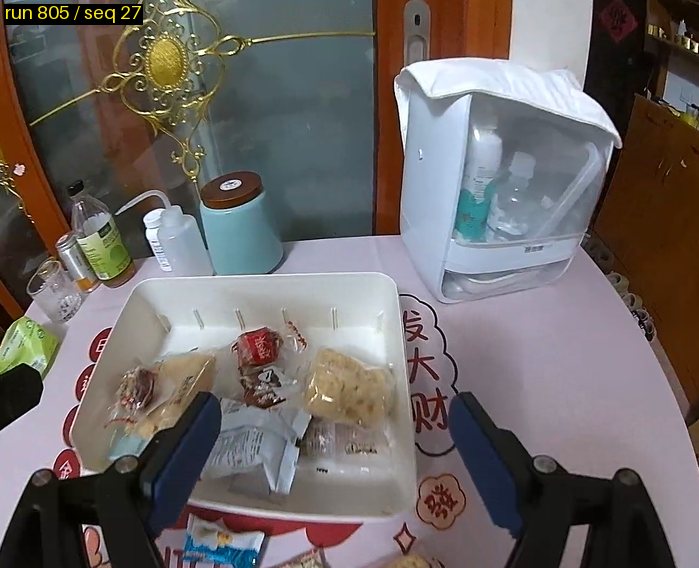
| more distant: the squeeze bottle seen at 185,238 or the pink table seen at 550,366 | The squeeze bottle |
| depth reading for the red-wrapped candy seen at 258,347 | 35.3cm |
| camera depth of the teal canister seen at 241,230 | 41.7cm |
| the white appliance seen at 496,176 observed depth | 34.2cm |
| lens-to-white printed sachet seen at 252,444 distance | 22.9cm |
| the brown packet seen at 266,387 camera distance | 29.8cm |
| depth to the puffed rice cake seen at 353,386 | 27.4cm |
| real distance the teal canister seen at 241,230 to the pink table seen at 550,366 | 43.9cm |
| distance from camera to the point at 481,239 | 35.3cm |
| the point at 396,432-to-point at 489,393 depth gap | 7.7cm |
